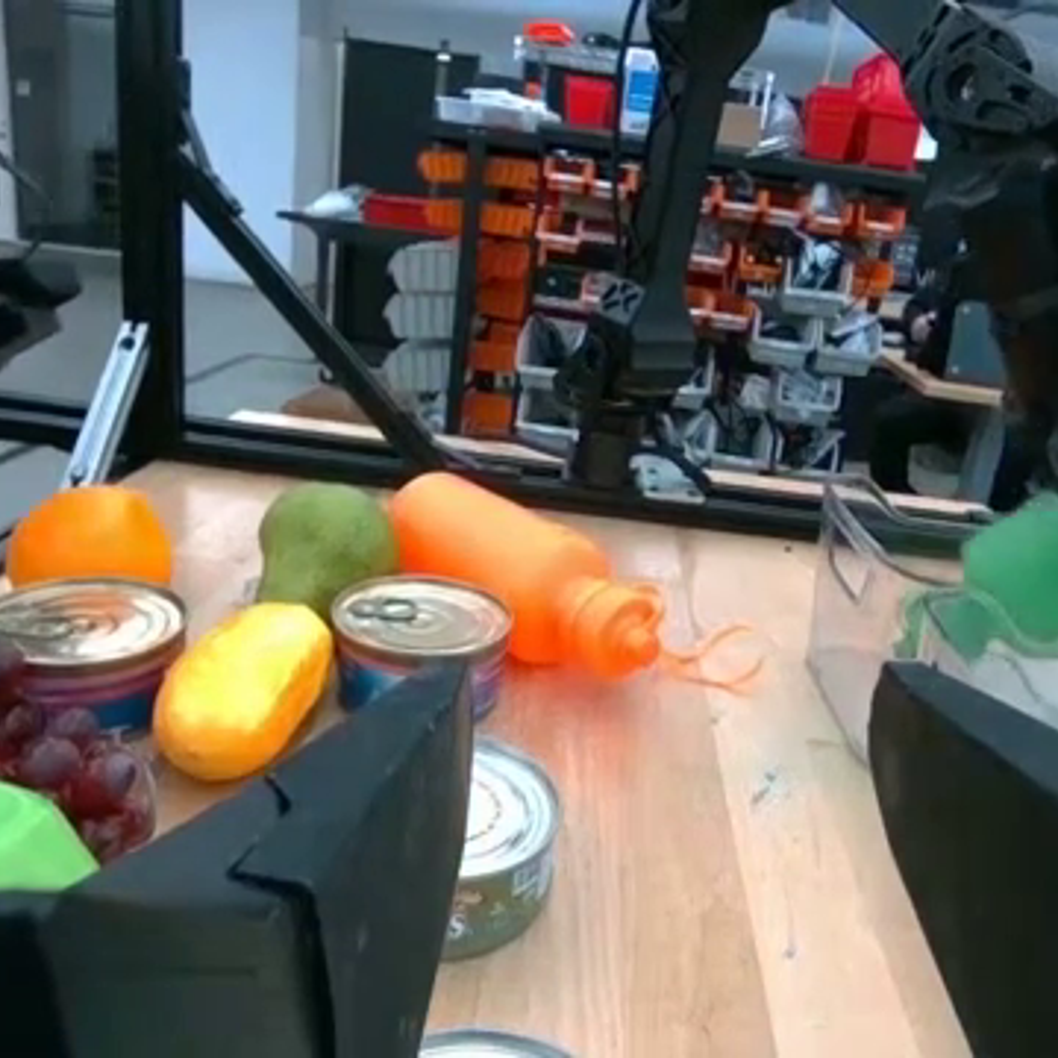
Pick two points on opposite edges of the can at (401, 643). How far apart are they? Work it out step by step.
Physical size ≈ 7.5 cm
Endpoints: (336, 639), (503, 651)
Size in the image = sqrt((503 - 336)^2 + (651 - 639)^2) = 167 px
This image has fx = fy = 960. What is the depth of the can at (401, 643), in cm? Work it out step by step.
Distance from the camera = focal length * physical size / size in the image = 960 * 7.5 / 167 = 43.1 cm
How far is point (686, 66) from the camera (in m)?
0.63
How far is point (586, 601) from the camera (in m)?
0.47
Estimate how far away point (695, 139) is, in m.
0.66
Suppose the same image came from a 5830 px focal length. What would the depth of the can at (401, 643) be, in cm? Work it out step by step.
Distance from the camera = focal length * physical size / size in the image = 5830 * 7.5 / 167 = 261.8 cm
